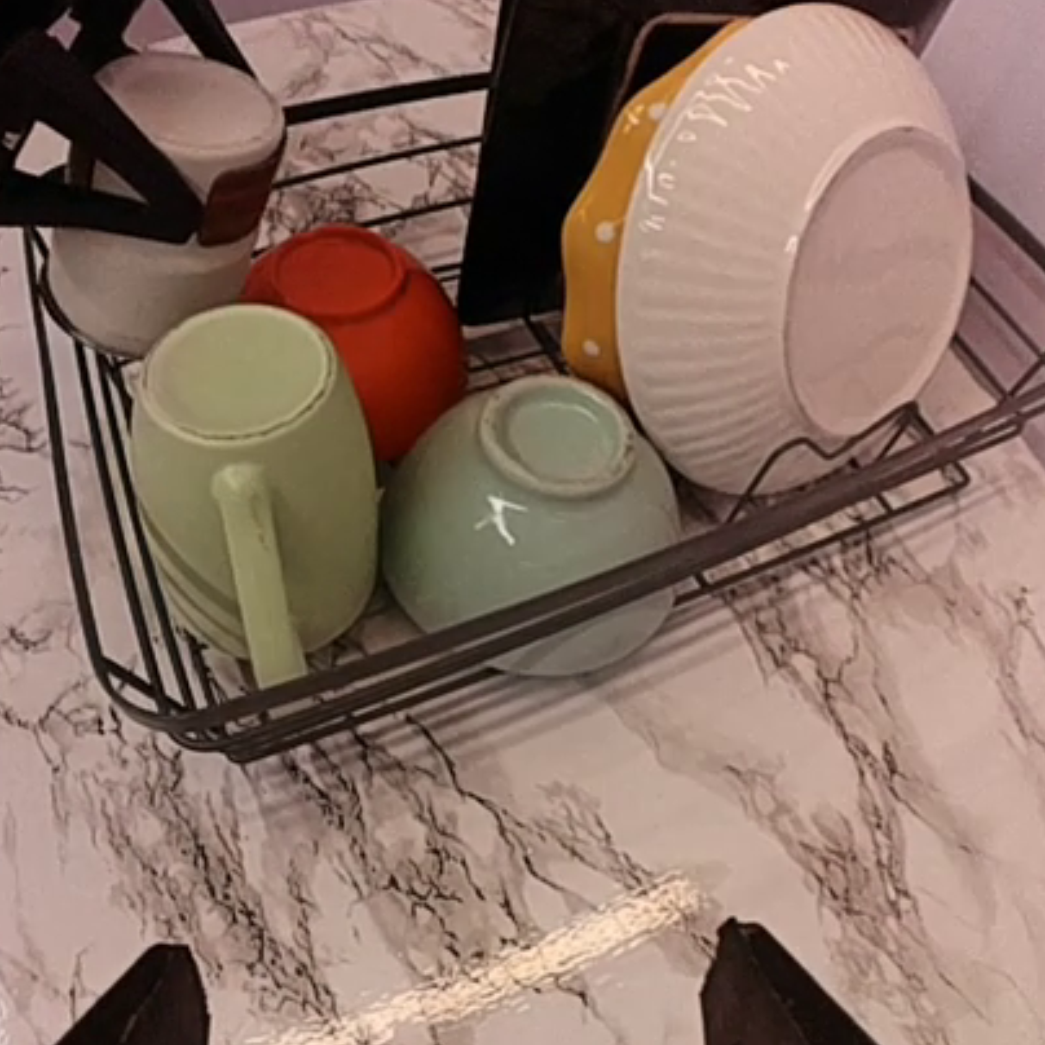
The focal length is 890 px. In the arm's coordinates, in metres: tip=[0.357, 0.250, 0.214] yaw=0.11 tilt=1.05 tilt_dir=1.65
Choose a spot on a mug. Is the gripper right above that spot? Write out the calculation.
Mug: at (247, 425)
Going straight down, the gripper lands at: (419, 1035)
Error right in the image ≈ -0.049 m
Error up in the image ≈ 0.145 m
Image right, in the arm's axes = (cos(yaw), sin(yaw)) = (cos(0.11), sin(0.11)) = (0.994, 0.110)
Image up, in the arm's axes = (-sin(yaw), cos(yaw)) = (-0.110, 0.994)
Move = error right × image right + error up × image up = -0.049 × (0.994, 0.110) + 0.145 × (-0.110, 0.994) = (-0.065, 0.139) m
Target = tip + move = (0.357, 0.250) + (-0.065, 0.139) = (0.292, 0.389) m
Distance to move = √((-0.065)² + 0.139²) = 0.153 m
Lined up (within 0.02 m)? 0.153 ≥ 0.02, so no
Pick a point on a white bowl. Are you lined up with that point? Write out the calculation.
White bowl: at (795, 265)
Going straight down, the gripper lands at: (419, 1035)
Error right in the image ≈ 0.117 m
Error up in the image ≈ 0.208 m
Image right, in the arm's axes = (cos(yaw), sin(yaw)) = (cos(0.11), sin(0.11)) = (0.994, 0.110)
Image up, in the arm's axes = (-sin(yaw), cos(yaw)) = (-0.110, 0.994)
Move = error right × image right + error up × image up = 0.117 × (0.994, 0.110) + 0.208 × (-0.110, 0.994) = (0.093, 0.220) m
Target = tip + move = (0.357, 0.250) + (0.093, 0.220) = (0.450, 0.470) m
Distance to move = √(0.093² + 0.220²) = 0.239 m
Lined up (within 0.02 m)? 0.239 ≥ 0.02, so no
